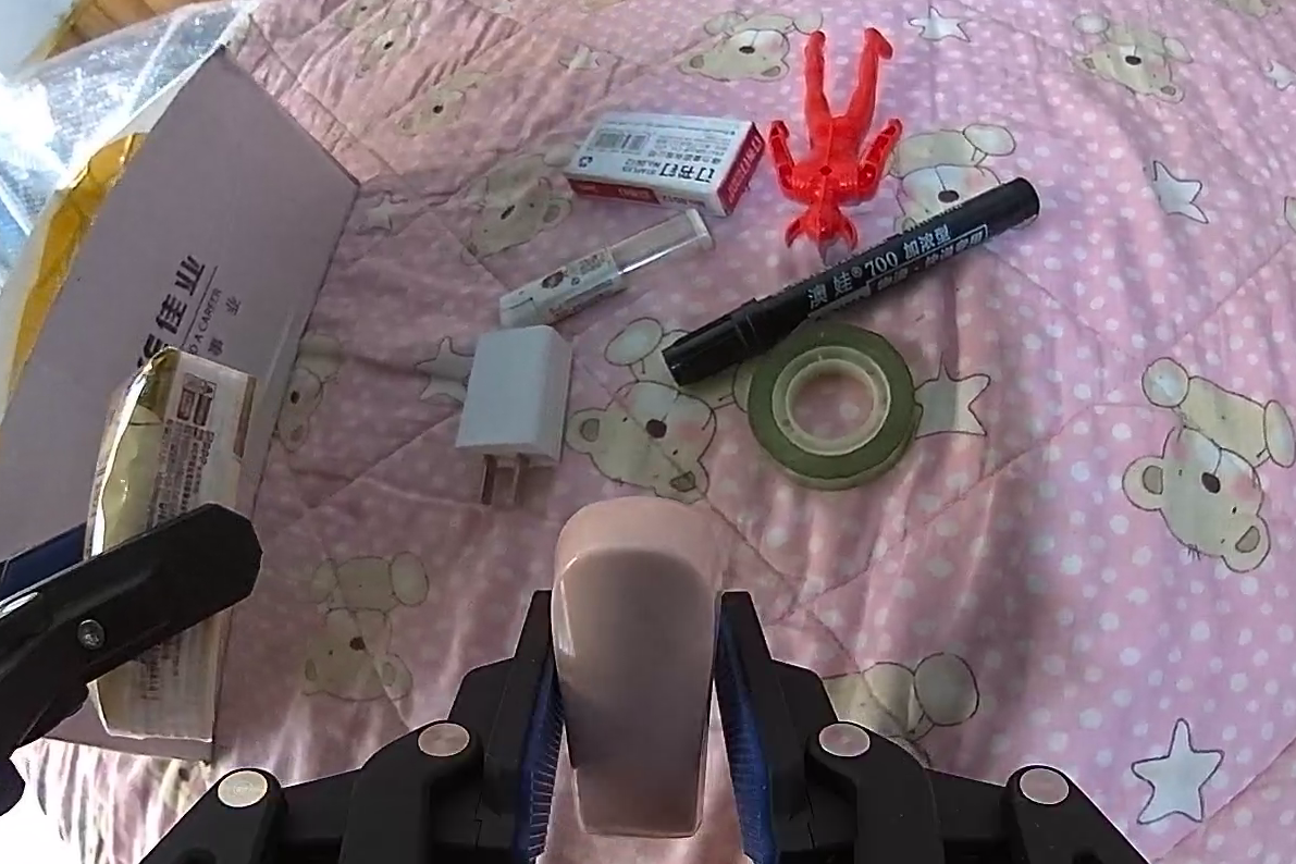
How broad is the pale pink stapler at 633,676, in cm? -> Close to 2.3 cm.
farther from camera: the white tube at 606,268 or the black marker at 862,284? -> It would be the white tube.
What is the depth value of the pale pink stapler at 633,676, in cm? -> Roughly 9.2 cm.
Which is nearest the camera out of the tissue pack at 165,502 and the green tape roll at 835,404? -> Closer: the tissue pack
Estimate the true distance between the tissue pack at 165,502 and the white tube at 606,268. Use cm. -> Just about 16.4 cm.
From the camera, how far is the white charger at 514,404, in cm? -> I'd estimate 20.7 cm.
